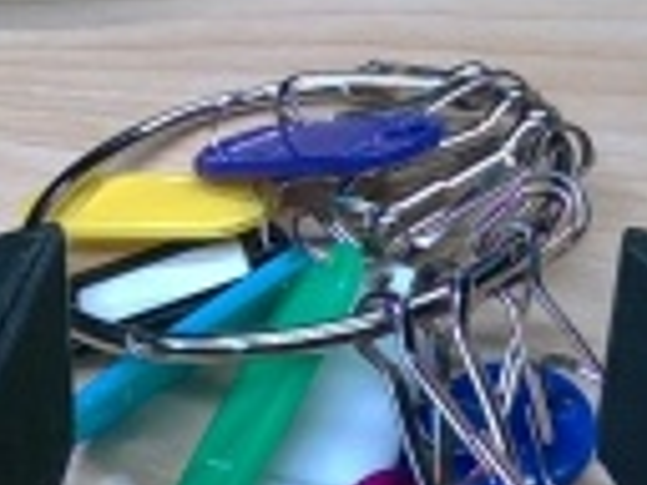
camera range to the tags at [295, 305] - 15 cm
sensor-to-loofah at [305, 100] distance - Not found
